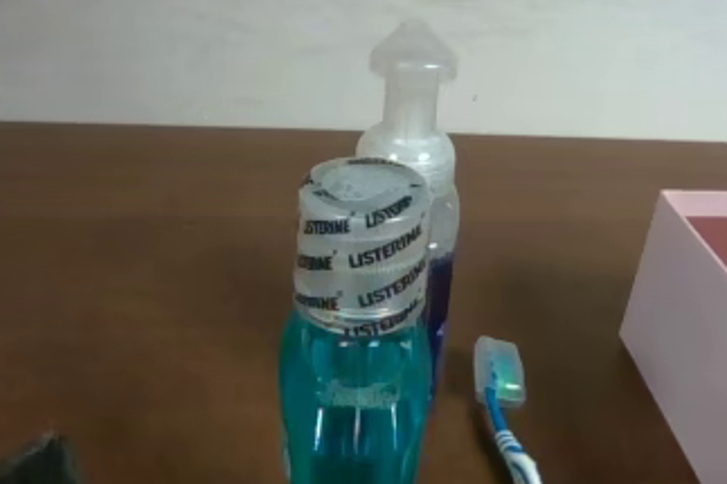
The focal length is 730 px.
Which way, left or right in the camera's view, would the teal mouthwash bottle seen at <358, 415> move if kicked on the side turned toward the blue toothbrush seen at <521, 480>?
Left.
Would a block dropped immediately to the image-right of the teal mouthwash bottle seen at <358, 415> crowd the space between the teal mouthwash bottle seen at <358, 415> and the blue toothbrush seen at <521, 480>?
Yes.
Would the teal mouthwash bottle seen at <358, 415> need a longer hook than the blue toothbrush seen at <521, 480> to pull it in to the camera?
No.
